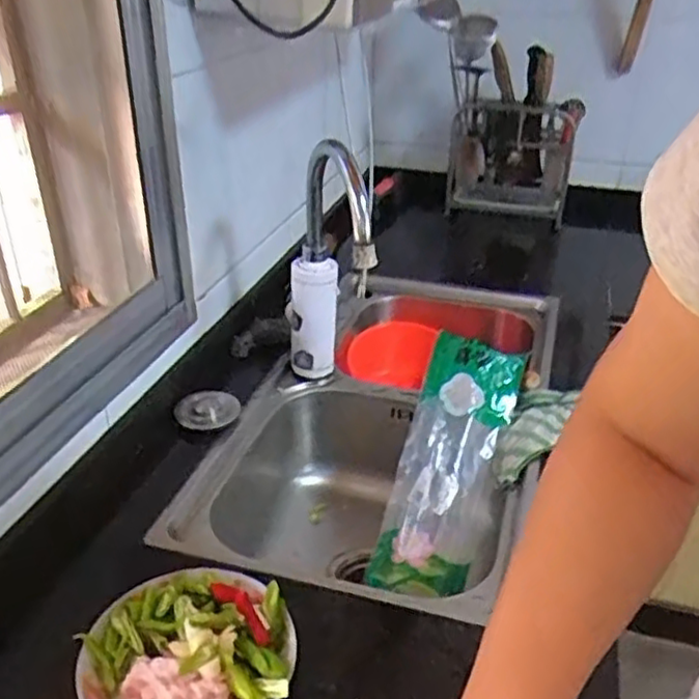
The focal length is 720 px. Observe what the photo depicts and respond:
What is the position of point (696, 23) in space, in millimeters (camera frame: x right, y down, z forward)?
(708, -665, 1469)

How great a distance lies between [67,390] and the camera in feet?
2.49

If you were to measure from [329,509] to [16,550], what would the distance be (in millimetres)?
477

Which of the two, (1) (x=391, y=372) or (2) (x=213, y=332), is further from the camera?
(1) (x=391, y=372)

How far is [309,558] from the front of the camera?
1.01 metres

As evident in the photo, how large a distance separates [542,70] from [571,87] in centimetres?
7.5

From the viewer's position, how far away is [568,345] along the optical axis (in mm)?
1696

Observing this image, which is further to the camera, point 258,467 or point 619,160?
point 619,160

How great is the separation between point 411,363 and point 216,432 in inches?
18.74

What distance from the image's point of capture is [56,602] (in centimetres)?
71.3

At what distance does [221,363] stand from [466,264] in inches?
31.07

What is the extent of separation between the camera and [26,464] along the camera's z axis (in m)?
0.71

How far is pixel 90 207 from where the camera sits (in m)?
1.10

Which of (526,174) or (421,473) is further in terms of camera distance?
(526,174)

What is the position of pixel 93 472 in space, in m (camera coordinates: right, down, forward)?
(-0.282, 0.136, 0.794)

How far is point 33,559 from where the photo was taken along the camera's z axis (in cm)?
70.3

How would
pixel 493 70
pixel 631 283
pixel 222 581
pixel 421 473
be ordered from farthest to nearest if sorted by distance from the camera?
pixel 631 283, pixel 493 70, pixel 421 473, pixel 222 581

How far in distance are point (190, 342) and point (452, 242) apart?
0.87 meters

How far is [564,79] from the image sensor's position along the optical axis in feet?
4.73

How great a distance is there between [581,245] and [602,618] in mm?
1347

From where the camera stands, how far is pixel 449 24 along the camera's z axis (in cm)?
145.3

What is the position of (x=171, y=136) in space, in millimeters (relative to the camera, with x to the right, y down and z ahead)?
(-214, -256, 866)

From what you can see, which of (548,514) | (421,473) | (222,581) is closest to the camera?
(548,514)
